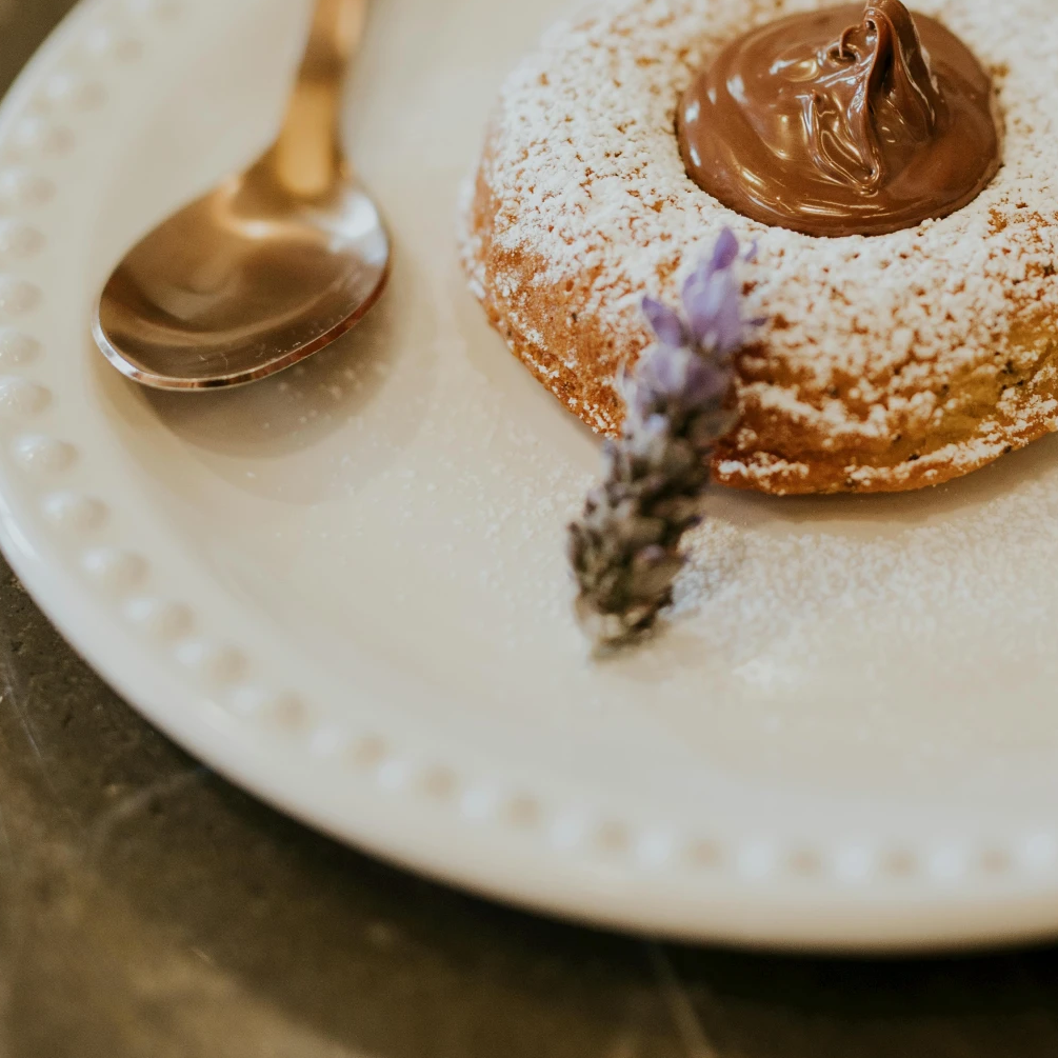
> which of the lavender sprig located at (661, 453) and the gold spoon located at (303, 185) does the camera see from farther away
gold spoon
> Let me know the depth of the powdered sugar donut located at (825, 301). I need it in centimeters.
29
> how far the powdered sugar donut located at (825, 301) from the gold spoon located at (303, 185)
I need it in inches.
3
